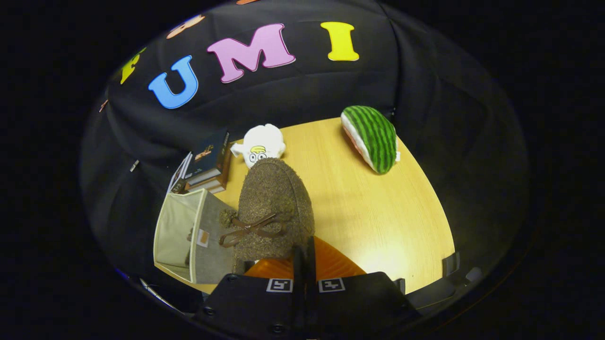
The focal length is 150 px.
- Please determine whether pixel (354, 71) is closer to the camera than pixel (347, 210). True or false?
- False
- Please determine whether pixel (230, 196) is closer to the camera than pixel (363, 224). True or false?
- False
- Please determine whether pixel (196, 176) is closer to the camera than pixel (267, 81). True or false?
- True
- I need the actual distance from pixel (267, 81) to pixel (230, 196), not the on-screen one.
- About 60.0 cm
